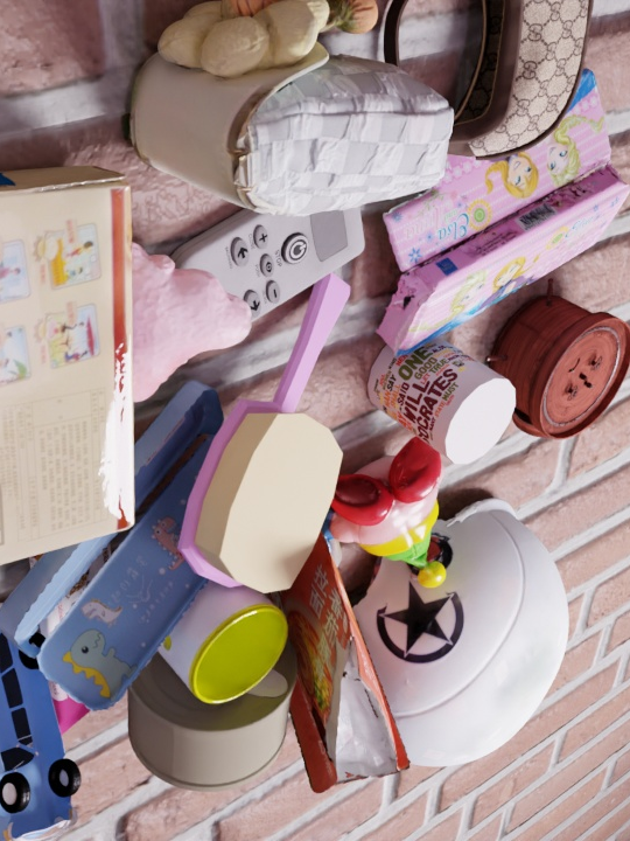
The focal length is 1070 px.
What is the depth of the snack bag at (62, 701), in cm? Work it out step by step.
Edge pixels: (43, 556), (62, 733)
Actual span ≈ 12.6 cm
Span in the image = √((62 - 43)² + (733 - 556)²) = 178 px
Depth = focal length × actual span / span in the image = 1070 × 12.6 / 178 = 75.7 cm
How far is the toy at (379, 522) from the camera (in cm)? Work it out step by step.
Edge pixels: (419, 439), (419, 584)
Actual span ≈ 12.1 cm
Span in the image = 584 - 439 = 145 px
Depth = focal length × actual span / span in the image = 1070 × 12.1 / 145 = 89.3 cm
